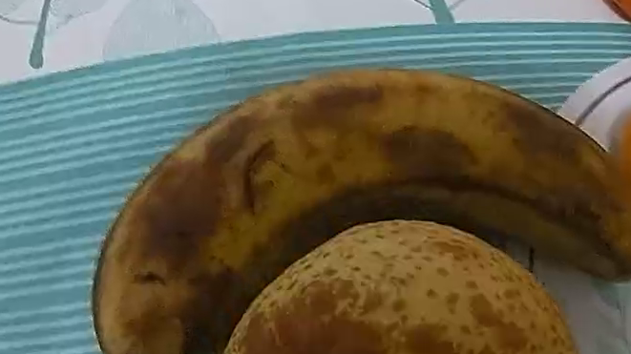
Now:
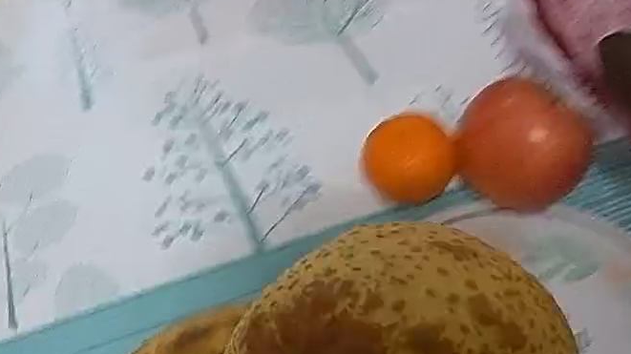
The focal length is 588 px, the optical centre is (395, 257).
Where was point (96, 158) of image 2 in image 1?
out of view
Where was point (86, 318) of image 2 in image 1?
[153, 64]
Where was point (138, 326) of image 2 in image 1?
[236, 87]
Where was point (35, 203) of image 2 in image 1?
out of view
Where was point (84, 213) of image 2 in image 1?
out of view
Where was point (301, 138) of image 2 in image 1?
out of view
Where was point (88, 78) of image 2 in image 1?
out of view
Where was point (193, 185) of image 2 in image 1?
out of view
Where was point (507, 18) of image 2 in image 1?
out of view
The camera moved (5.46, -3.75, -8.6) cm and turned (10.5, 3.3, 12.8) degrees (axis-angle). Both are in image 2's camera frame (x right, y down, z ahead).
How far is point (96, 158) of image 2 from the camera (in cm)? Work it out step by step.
Same point in image 1: out of view, so can't triangulate
Depth by eye: about 28.7 cm
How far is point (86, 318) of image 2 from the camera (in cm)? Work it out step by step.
Same point in image 1: (153, 64)
Lens distortion: too large to triangulate
Depth by eye: about 24.1 cm
